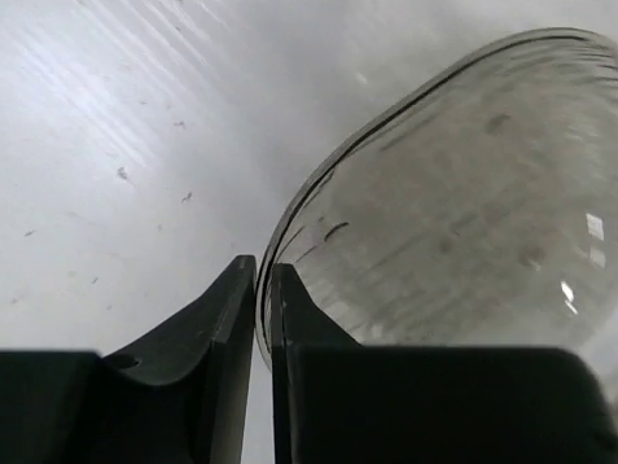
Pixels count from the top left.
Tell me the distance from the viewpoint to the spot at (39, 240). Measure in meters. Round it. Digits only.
0.20
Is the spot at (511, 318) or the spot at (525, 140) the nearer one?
spot at (525, 140)
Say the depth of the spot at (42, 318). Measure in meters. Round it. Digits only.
0.21
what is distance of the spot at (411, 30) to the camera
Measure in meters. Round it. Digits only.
0.17
